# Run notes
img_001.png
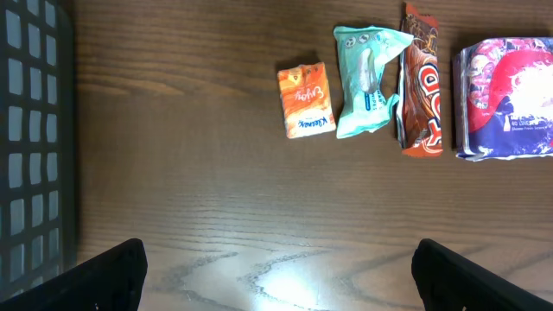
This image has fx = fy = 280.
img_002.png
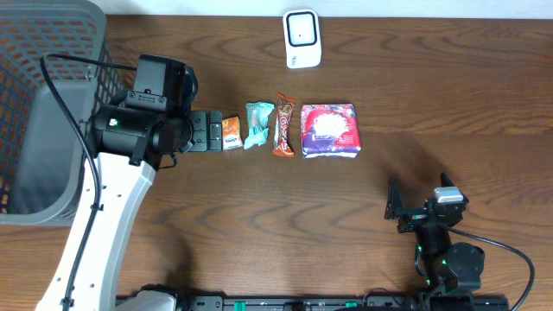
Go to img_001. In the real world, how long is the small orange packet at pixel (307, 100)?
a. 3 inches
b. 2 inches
a
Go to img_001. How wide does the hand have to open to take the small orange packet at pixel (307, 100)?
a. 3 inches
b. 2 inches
b
